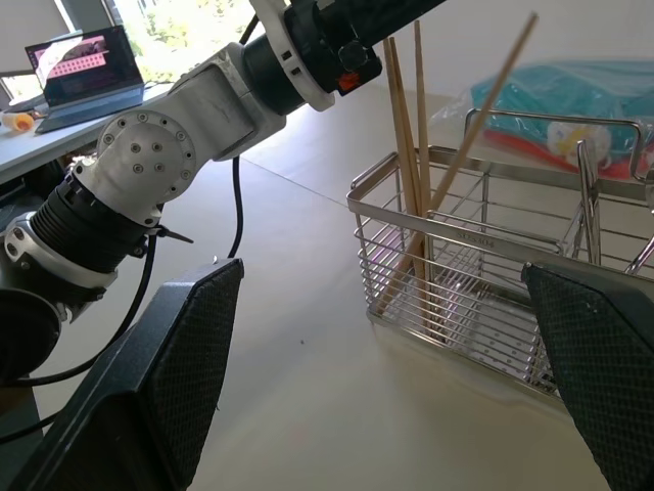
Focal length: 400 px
closest to cam between the spot at (148,455) and the wooden chopsticks at pixel (411,154)? Use a full sentence. It may not be in the frame, in which case answer unknown.
Of the spot at (148,455) and the wooden chopsticks at pixel (411,154), nearest the camera position is the spot at (148,455).
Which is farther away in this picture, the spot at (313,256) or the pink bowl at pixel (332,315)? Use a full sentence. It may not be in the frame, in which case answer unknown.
unknown
